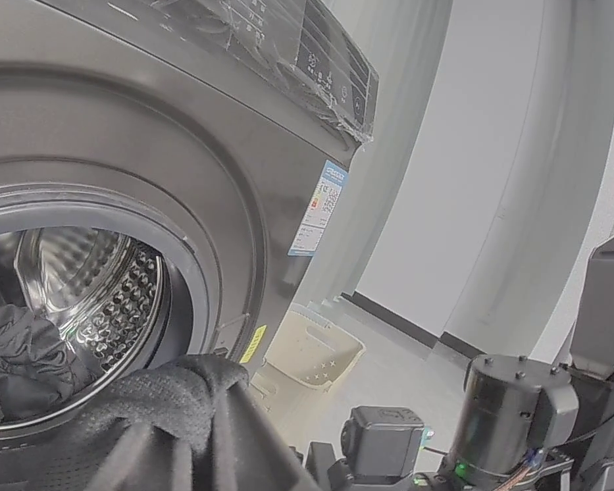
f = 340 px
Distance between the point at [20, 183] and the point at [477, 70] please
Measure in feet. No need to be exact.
Approximately 10 ft
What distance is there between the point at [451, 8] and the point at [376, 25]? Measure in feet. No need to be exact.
Approximately 5 ft
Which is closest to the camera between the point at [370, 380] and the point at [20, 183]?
The point at [20, 183]
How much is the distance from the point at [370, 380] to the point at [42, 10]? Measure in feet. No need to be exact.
Approximately 6 ft
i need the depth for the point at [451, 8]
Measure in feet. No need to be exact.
Approximately 8 ft
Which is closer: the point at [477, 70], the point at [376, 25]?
The point at [376, 25]
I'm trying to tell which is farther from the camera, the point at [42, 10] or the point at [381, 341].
The point at [381, 341]
